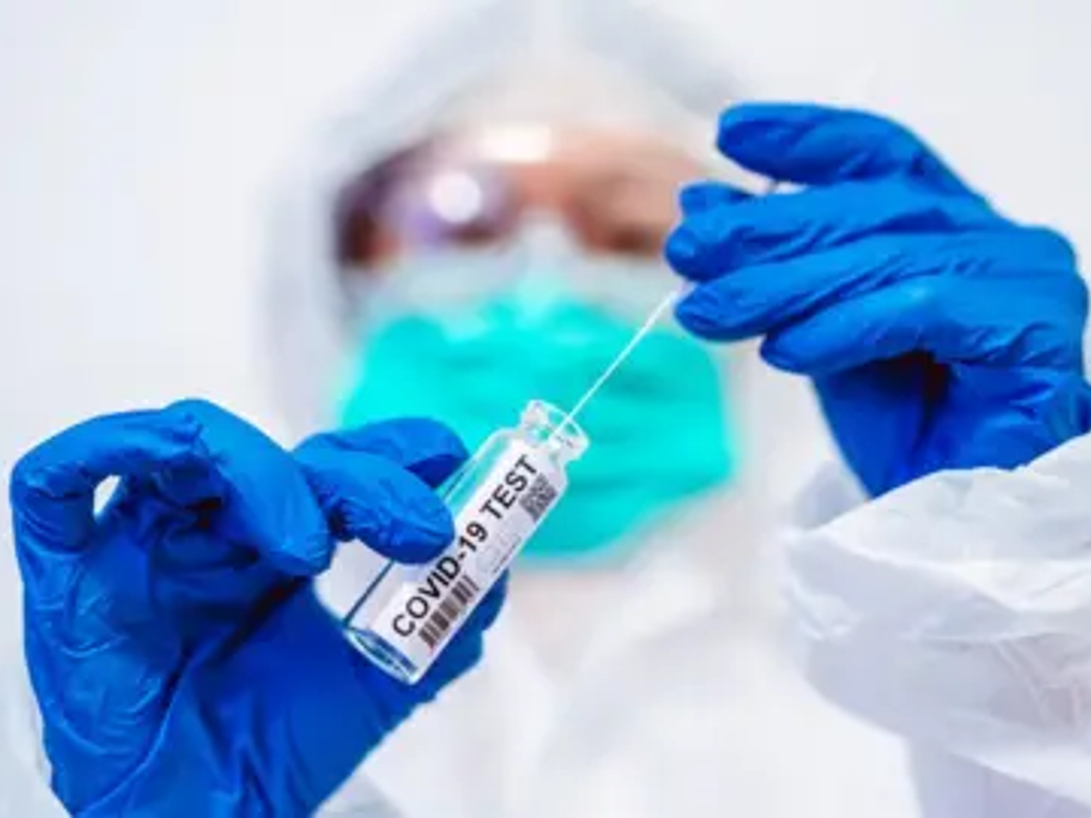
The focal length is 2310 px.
What distance separates the blue latex glove near (x=889, y=295) from the camera in cm? Use a full sentence. -> The range from the camera to the blue latex glove near (x=889, y=295) is 69.8 cm.
Give me the range from the camera to the safety goggles. In cm, please. Use a full sentence. -> The safety goggles has a depth from the camera of 84.6 cm.
From the camera's point of view, which is nearer: the plastic vial or the green face mask? Use a full sentence. -> Checking the plastic vial against the green face mask, the one with less depth is the plastic vial.
Is the surface at (x=889, y=292) nearer than 50 cm to the camera or not? -> nope
what is distance of the surface at (x=819, y=140) to the camera
In cm, please. Use a full sentence. -> From the viewpoint of this photo, the surface at (x=819, y=140) is 72.8 cm away.
Find the distance between the green face mask near (x=556, y=368) and the safety goggles near (x=513, y=195). In cm, please. Use a full sentence. -> The safety goggles near (x=513, y=195) lies at a distance from the green face mask near (x=556, y=368) of about 6.7 cm.
In this photo, does the surface at (x=262, y=101) lie less than 200 cm from the point the shot was taken from? -> yep
If I'm looking through this camera, how far away is the surface at (x=98, y=592) in cm? Use a full sentence. -> In this image, the depth of the surface at (x=98, y=592) is roughly 65.9 cm.
